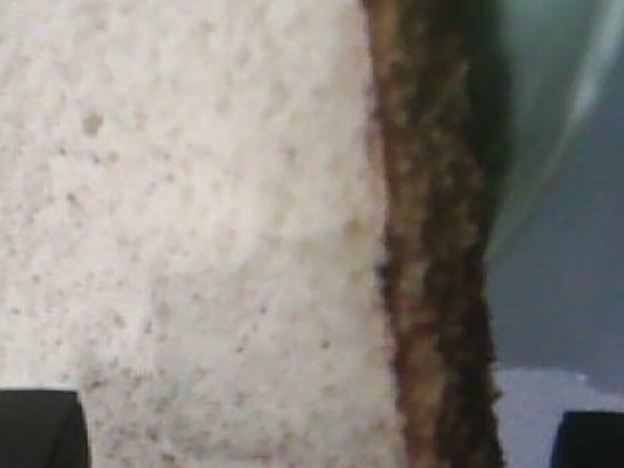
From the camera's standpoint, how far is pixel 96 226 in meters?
0.130

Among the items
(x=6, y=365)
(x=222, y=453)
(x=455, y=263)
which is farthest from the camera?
(x=6, y=365)

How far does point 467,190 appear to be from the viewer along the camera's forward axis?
0.102 m

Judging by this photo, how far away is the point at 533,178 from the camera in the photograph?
0.400 feet

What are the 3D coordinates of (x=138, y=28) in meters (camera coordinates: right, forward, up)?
(-0.020, 0.115, 0.024)

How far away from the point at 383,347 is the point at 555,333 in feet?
0.135

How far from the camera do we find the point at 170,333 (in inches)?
4.92

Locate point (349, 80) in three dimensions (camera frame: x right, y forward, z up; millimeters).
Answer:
(4, 97, 15)

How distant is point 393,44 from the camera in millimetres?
95

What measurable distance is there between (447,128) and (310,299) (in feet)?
0.079

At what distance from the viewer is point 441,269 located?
0.100 metres

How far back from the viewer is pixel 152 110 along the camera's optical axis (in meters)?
0.117

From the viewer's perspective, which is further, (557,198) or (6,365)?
(6,365)

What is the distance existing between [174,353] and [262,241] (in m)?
0.024

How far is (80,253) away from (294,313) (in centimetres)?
3.9

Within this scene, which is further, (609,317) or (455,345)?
(609,317)

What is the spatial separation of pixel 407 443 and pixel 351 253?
2.1 cm

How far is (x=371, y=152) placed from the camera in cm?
9.7

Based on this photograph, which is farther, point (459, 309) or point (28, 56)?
point (28, 56)

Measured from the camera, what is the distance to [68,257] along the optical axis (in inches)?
5.35

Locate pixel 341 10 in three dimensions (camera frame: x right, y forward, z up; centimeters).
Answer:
(0.3, 9.6, 2.2)

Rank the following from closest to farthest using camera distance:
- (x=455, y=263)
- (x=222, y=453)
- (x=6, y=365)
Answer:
1. (x=455, y=263)
2. (x=222, y=453)
3. (x=6, y=365)
